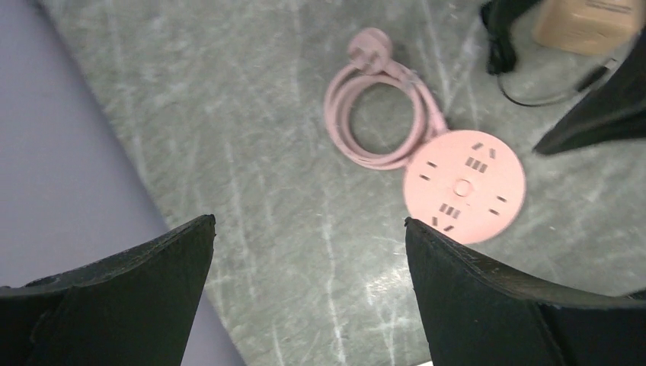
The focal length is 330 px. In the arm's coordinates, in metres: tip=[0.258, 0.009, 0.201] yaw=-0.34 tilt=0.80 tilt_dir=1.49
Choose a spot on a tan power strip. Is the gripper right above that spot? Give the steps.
Tan power strip: at (584, 27)
Where the gripper would land: (365, 179)
Offset right in the image ≈ 0.159 m
Offset up in the image ≈ 0.119 m
Image right, in the arm's axes = (cos(yaw), sin(yaw)) = (cos(-0.34), sin(-0.34)) = (0.943, -0.333)
Image up, in the arm's axes = (-sin(yaw), cos(yaw)) = (0.333, 0.943)
Move = offset right × image right + offset up × image up = 0.159 × (0.943, -0.333) + 0.119 × (0.333, 0.943) = (0.190, 0.059) m
Goal = tip + move = (0.258, 0.009) + (0.190, 0.059) = (0.448, 0.068) m
Distance to move = √(0.190² + 0.059²) = 0.199 m
Lined up (within 0.02 m)? 0.199 ≥ 0.02, so no
